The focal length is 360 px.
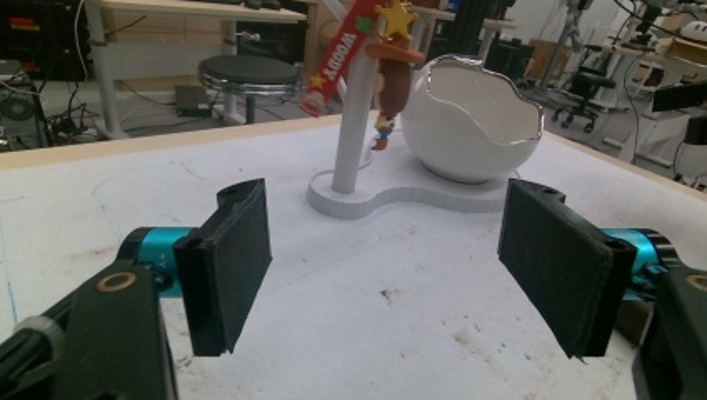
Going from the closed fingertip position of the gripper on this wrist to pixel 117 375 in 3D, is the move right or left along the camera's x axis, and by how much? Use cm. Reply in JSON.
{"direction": "left", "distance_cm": 4.0}

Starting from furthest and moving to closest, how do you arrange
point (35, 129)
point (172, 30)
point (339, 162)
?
point (172, 30), point (35, 129), point (339, 162)

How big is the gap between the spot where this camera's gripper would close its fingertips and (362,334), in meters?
0.109

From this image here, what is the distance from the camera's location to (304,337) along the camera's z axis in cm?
19.1

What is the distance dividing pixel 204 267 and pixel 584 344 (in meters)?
0.077

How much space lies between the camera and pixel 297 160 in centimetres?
36.4

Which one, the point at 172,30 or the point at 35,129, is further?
the point at 172,30

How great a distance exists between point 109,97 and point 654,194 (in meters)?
1.792

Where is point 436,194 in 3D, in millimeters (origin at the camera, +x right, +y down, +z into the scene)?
(75, -5, 330)

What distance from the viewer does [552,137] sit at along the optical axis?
1.985ft

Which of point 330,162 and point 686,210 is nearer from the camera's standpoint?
point 330,162

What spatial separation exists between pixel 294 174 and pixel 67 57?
7.788 feet

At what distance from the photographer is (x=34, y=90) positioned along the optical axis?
1232mm

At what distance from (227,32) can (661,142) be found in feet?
10.005

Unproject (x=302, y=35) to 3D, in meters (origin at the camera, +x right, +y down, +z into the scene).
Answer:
(-0.396, -1.275, 2.798)

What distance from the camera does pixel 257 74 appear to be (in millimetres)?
1070

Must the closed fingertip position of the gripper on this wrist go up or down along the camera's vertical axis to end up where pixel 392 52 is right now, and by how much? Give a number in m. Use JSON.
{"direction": "up", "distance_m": 0.102}

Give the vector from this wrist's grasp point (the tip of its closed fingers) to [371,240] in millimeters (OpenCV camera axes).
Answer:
(3, 23, 159)

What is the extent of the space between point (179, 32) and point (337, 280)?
212.6 centimetres

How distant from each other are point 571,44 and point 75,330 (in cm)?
448.2

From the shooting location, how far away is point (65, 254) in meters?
0.212

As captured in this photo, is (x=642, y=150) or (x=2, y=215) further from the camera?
(x=642, y=150)

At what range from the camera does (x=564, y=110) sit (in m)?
3.484

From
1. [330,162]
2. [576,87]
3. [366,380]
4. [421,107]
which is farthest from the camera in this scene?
[576,87]

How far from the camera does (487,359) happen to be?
0.199 m

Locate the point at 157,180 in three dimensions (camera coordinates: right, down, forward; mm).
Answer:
(-160, -16, 294)

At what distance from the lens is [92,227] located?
23.5cm
